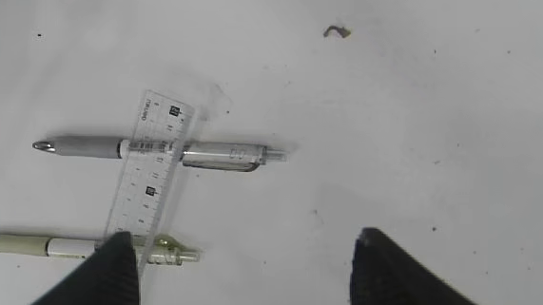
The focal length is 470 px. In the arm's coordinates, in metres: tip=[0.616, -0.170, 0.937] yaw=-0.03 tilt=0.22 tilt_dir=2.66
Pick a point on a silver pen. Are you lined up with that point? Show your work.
Silver pen: pixel (213, 156)
Where the gripper would land: (289, 108)
Gap right in the image ≈ -0.040 m
Gap up in the image ≈ -0.027 m
Image right, in the arm's axes = (cos(yaw), sin(yaw)) = (cos(-0.03), sin(-0.03)) = (1.000, -0.030)
Image up, in the arm's axes = (-sin(yaw), cos(yaw)) = (0.030, 1.000)
Move = gap right · image right + gap up · image up = -0.040 · (1.000, -0.030) + (-0.027) · (0.030, 1.000) = (-0.041, -0.026) m
Goal = tip + move = (0.616, -0.170) + (-0.041, -0.026) = (0.575, -0.196) m
Distance to move = √((-0.041)² + (-0.026)²) = 0.049 m
Lined up (within 0.02 m)? 0.049 ≥ 0.02, so no
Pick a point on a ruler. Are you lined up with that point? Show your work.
Ruler: pixel (164, 118)
Where the gripper would land: (289, 108)
Gap right in the image ≈ -0.071 m
Gap up in the image ≈ -0.009 m
Image right, in the arm's axes = (cos(yaw), sin(yaw)) = (cos(-0.03), sin(-0.03)) = (1.000, -0.030)
Image up, in the arm's axes = (-sin(yaw), cos(yaw)) = (0.030, 1.000)
Move = gap right · image right + gap up · image up = -0.071 · (1.000, -0.030) + (-0.009) · (0.030, 1.000) = (-0.071, -0.007) m
Goal = tip + move = (0.616, -0.170) + (-0.071, -0.007) = (0.545, -0.177) m
Distance to move = √((-0.071)² + (-0.007)²) = 0.071 m
Lined up (within 0.02 m)? 0.071 ≥ 0.02, so no
